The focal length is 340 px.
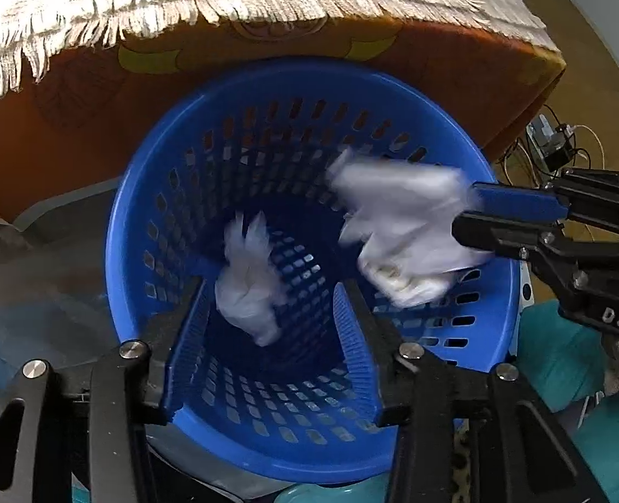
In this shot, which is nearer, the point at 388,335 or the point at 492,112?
the point at 388,335

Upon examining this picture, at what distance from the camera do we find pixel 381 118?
0.229 m

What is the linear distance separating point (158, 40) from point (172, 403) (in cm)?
13.5

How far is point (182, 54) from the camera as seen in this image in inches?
5.07

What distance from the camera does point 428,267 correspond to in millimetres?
191

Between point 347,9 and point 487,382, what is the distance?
6.86 inches

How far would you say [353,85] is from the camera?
20.1 centimetres

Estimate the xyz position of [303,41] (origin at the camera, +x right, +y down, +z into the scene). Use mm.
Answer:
(-1, -111, 154)

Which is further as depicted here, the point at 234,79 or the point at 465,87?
the point at 465,87

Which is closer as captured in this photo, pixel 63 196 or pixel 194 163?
pixel 194 163

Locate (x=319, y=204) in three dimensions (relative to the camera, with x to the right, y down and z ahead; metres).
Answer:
(0.011, -0.052, 0.370)

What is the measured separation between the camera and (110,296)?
12.8 centimetres

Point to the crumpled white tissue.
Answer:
[250, 288]

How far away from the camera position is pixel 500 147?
1.380ft

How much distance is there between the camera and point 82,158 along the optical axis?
0.615 ft

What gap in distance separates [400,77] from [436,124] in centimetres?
4.7

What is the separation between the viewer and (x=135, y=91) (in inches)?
5.74

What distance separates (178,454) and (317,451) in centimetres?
27.2
